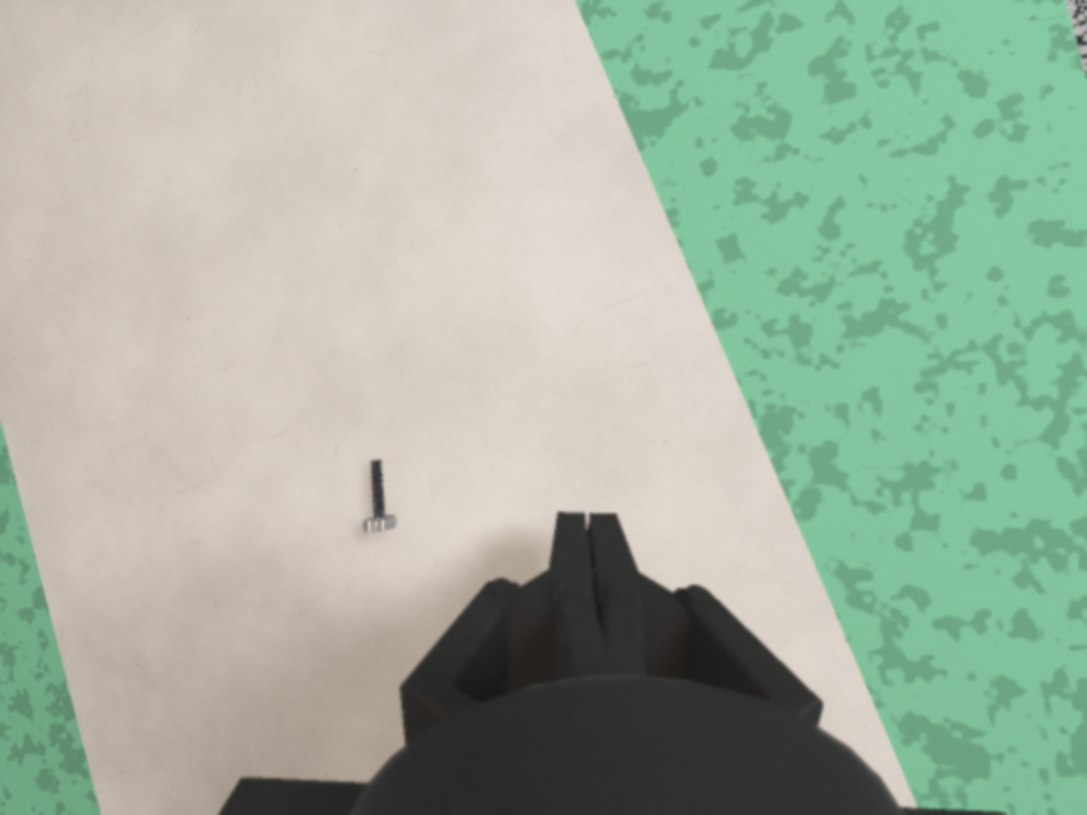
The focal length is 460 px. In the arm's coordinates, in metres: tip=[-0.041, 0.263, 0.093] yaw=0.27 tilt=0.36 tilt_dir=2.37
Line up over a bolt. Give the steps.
Bolt: at (377, 501)
Spot straight below the gripper: (595, 523)
Error right in the image ≈ -0.081 m
Error up in the image ≈ 0.004 m
Image right, in the arm's axes = (cos(yaw), sin(yaw)) = (cos(0.27), sin(0.27)) = (0.964, 0.267)
Image up, in the arm's axes = (-sin(yaw), cos(yaw)) = (-0.267, 0.964)
Move = error right · image right + error up · image up = -0.081 · (0.964, 0.267) + 0.004 · (-0.267, 0.964) = (-0.079, -0.018) m
Target = tip + move = (-0.041, 0.263) + (-0.079, -0.018) = (-0.120, 0.245) m
Length of the move = √((-0.079)² + (-0.018)²) = 0.081 m
Lined up before the move (within 0.02 m)? 0.081 ≥ 0.02, so no
